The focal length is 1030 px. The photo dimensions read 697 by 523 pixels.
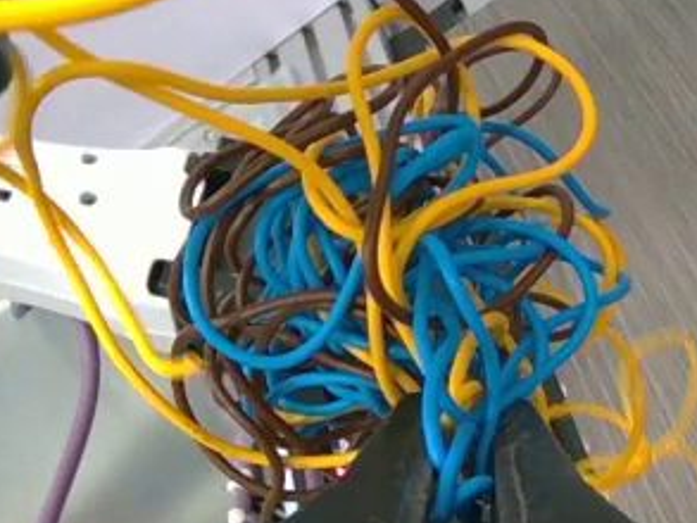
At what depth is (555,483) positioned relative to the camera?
0.10 meters

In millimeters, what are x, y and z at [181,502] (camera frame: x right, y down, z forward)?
(-82, 123, 533)

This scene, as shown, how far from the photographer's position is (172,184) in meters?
0.37

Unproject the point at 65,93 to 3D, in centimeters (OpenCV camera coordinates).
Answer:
(-17.8, -10.7, 69.3)

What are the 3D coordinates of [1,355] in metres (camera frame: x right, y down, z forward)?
(-0.225, 0.063, 0.710)

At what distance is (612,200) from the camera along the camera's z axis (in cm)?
46.0

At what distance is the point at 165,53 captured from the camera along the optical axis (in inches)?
27.08

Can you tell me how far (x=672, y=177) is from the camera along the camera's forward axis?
0.45 metres

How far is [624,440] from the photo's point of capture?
392 millimetres

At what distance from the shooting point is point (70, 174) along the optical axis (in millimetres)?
374

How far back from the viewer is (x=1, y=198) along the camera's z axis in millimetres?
371

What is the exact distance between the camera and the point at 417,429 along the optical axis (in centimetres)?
12.6
